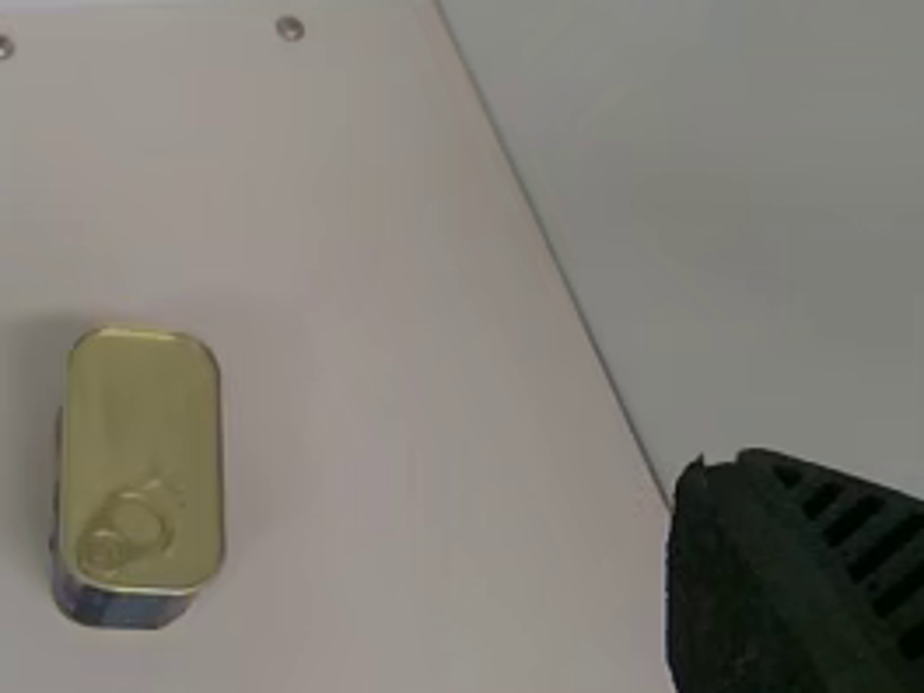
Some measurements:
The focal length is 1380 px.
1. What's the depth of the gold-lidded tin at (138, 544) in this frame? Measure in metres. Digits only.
0.461
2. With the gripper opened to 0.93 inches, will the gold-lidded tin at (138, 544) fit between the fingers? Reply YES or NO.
NO
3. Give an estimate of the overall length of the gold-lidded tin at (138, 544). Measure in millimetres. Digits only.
107
